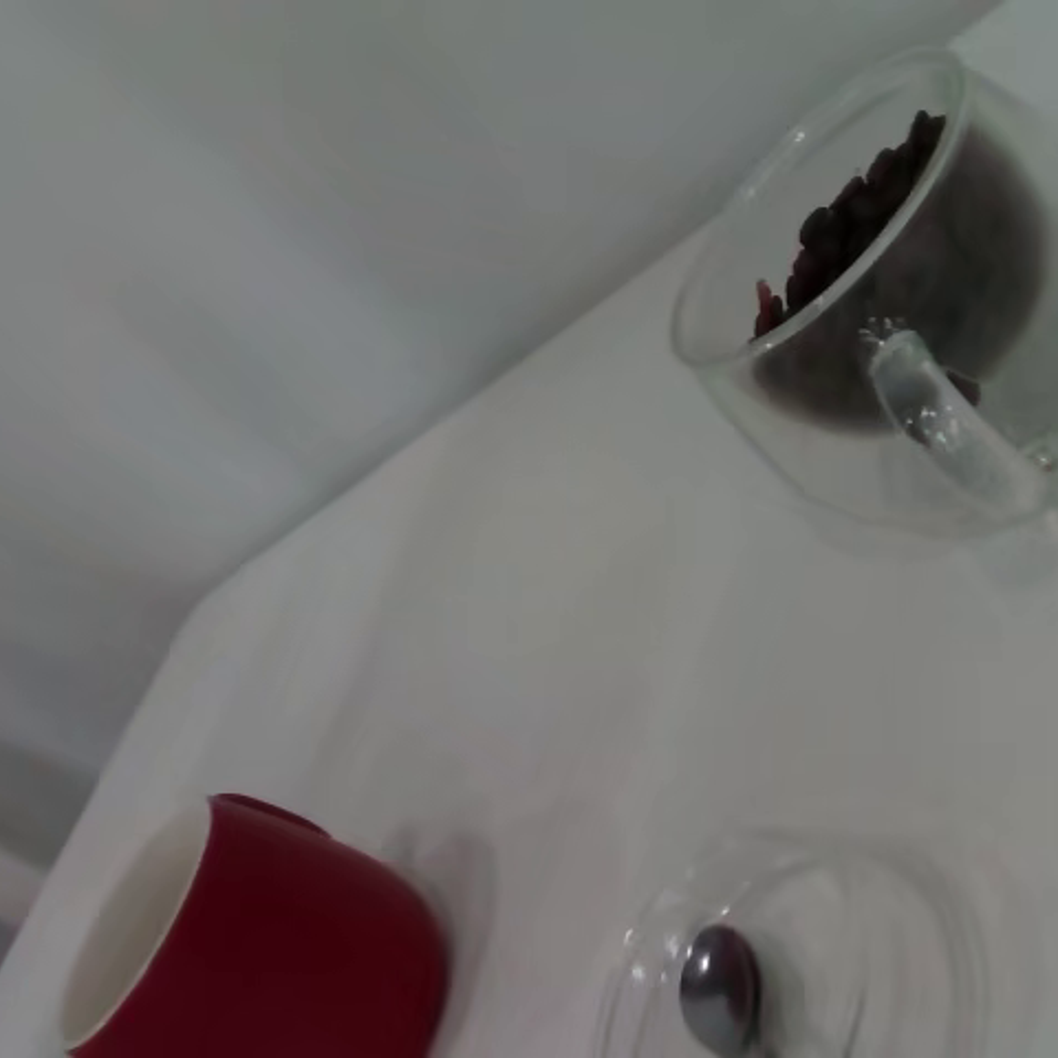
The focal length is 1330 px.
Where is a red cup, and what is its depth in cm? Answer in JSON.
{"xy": [250, 937], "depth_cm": 33.8}
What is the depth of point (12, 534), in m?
0.98
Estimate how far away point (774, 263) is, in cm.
36.5
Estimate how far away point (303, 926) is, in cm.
35.1
